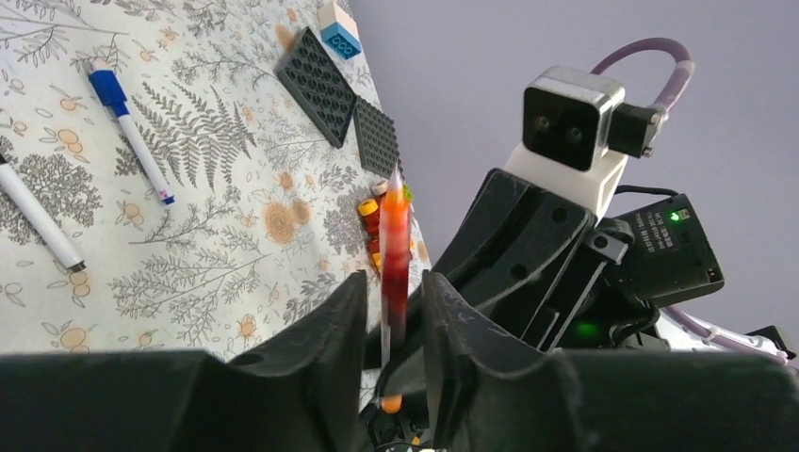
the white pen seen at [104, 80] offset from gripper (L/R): 212 millimetres left
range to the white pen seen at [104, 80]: 288 millimetres
